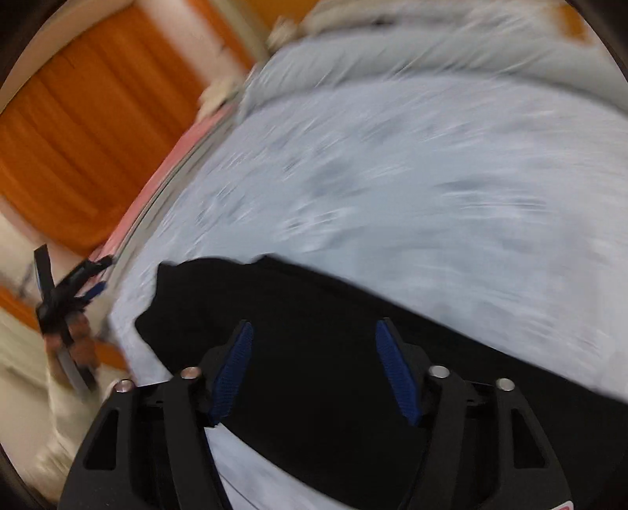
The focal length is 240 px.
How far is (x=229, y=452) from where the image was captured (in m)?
0.217

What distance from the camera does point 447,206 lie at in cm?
26.6

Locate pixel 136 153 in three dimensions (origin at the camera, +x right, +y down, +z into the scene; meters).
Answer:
(-1.603, -0.990, 1.572)

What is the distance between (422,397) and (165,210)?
1815 mm

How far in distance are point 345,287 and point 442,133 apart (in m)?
0.325

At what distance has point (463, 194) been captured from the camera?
26.4cm

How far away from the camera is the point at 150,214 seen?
1.371 m

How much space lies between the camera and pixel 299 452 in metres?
0.183

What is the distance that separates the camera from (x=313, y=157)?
0.464 metres

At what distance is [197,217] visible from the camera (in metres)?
0.579

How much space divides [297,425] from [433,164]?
0.381 meters

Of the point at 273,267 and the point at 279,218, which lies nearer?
the point at 273,267

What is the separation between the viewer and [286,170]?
0.485m

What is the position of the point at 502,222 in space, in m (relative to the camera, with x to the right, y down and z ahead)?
(0.217, -0.049, 0.219)

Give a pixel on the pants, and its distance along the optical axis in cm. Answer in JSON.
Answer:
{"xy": [353, 377], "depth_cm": 21.2}

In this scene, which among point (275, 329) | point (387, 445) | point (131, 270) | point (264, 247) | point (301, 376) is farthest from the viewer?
point (131, 270)

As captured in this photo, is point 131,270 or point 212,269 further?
point 131,270

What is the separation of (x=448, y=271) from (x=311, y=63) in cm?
93.6
